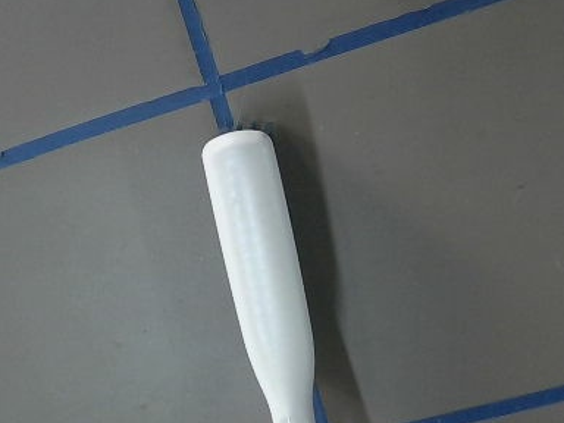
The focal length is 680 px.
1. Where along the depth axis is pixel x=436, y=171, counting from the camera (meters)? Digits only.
0.398
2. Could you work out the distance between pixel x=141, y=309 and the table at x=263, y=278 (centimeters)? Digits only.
10.6
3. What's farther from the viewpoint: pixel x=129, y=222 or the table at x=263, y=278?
pixel x=129, y=222
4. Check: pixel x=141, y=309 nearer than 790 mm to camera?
yes
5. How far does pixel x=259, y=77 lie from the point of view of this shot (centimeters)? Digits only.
39.2
